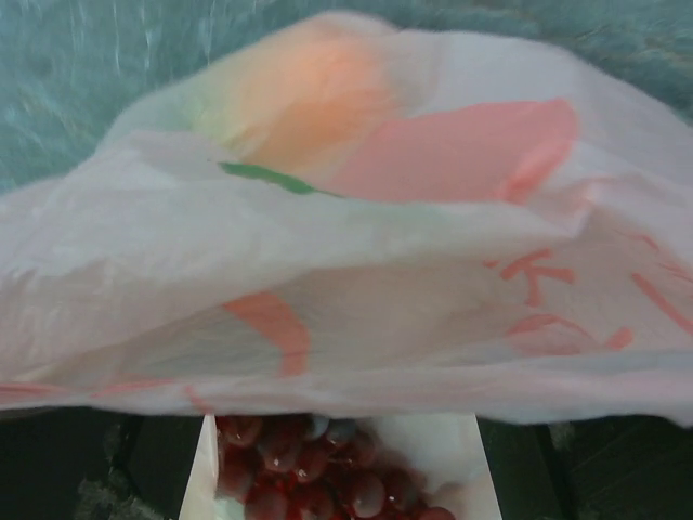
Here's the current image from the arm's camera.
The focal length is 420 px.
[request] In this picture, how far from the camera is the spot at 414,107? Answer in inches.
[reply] Around 6.4 in
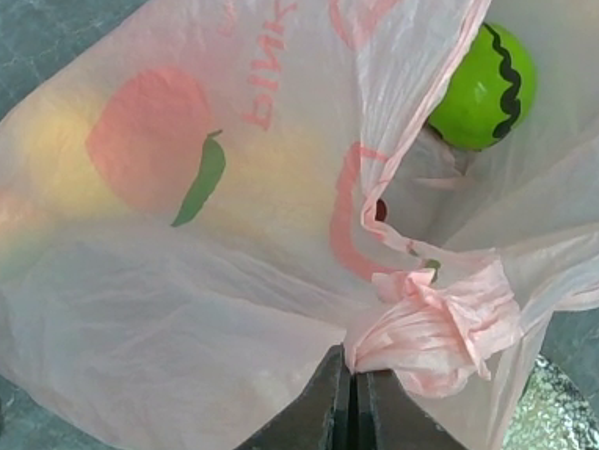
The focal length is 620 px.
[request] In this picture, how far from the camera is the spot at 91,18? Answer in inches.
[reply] Around 16.1 in
